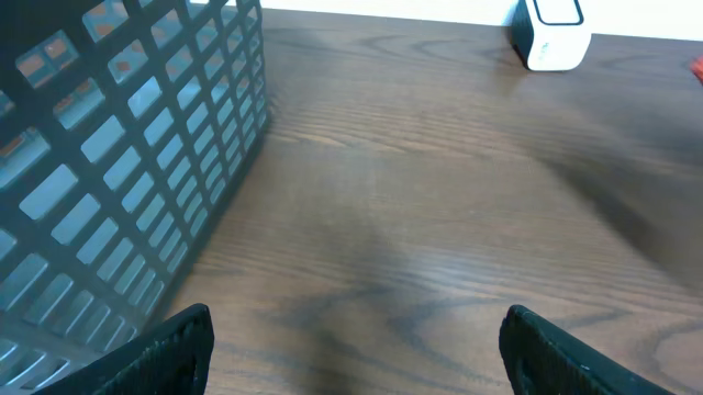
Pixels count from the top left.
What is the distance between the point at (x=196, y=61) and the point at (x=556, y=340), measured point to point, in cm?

26.0

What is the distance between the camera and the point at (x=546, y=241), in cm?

37.0

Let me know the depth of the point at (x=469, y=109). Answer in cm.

48.9

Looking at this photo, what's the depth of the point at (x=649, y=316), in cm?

32.6

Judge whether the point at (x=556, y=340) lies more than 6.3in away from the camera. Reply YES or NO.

NO

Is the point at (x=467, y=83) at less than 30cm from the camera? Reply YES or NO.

NO

